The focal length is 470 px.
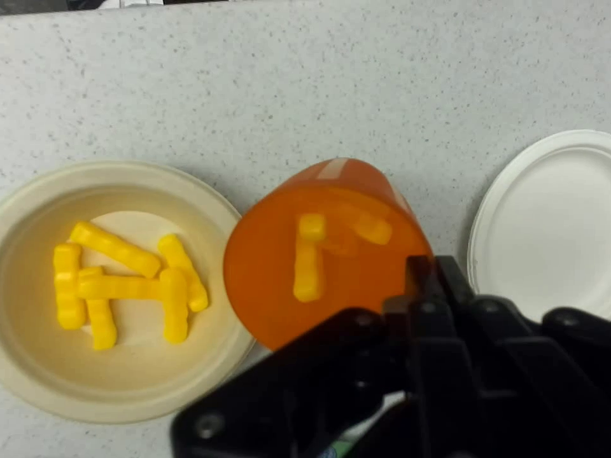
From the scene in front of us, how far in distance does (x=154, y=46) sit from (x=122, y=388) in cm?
20.6

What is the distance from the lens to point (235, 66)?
292mm

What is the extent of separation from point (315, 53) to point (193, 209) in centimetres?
12.6

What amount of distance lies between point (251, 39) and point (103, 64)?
86 millimetres

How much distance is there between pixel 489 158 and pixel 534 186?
0.160 feet

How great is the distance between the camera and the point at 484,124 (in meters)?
0.340

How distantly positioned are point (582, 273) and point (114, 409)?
0.378 meters

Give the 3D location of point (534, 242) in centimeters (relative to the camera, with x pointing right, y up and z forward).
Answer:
(19.1, -1.1, 37.4)

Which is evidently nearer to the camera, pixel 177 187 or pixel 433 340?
pixel 433 340

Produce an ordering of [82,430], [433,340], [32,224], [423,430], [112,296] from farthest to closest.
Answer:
1. [82,430]
2. [112,296]
3. [32,224]
4. [433,340]
5. [423,430]

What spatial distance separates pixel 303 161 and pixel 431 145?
0.096 metres

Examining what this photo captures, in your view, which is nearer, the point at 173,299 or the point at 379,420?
the point at 379,420

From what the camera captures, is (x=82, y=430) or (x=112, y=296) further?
(x=82, y=430)

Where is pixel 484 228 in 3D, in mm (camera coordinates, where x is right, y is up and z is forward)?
(136, 0, 345)

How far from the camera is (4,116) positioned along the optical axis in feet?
0.896

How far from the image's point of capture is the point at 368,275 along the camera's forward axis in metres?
0.181

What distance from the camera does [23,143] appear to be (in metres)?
0.278

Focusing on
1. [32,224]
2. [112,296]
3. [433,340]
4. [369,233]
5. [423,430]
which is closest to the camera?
[423,430]

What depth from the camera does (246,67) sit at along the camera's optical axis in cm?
29.3

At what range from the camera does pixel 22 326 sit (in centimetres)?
28.0

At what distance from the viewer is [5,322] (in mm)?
271

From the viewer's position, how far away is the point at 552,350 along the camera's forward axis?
9.7 centimetres

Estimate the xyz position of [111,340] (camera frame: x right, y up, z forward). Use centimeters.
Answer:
(-12.1, -7.0, 30.4)
